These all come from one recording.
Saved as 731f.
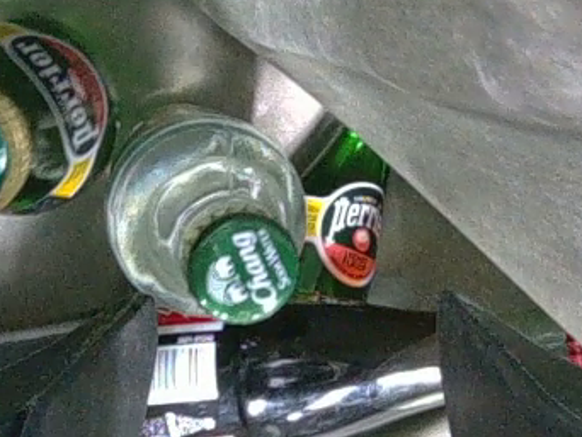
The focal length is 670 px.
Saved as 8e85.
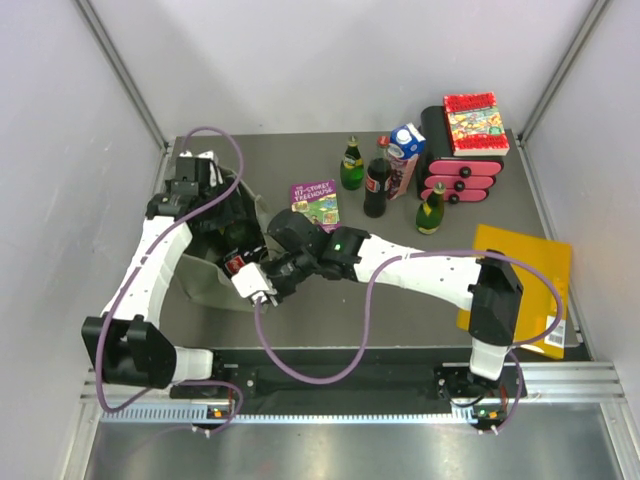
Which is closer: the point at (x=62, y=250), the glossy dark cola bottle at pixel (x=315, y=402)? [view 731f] the glossy dark cola bottle at pixel (x=315, y=402)
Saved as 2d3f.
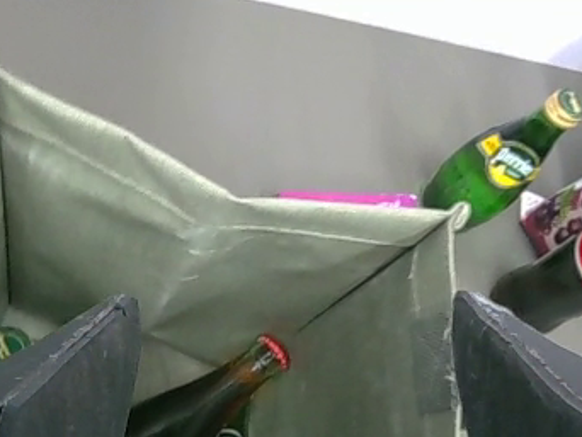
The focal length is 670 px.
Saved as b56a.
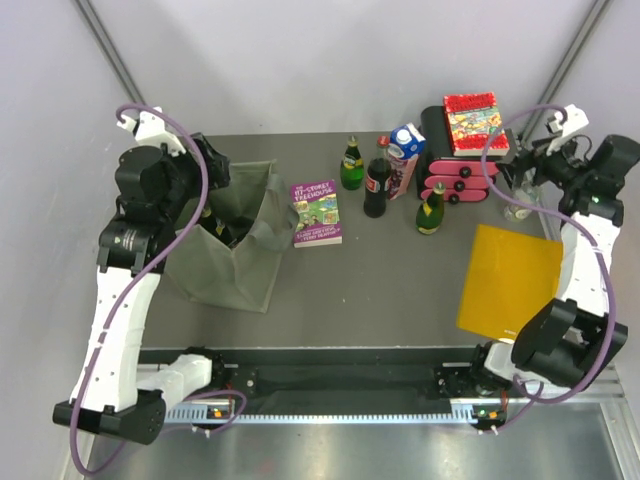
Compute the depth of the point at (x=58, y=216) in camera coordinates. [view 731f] 0.303 metres
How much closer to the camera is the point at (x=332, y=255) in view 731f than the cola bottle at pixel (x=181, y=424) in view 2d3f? 0.137 metres
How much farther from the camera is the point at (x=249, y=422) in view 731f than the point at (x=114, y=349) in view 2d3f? 0.088 metres
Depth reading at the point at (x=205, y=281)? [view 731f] 0.157 metres
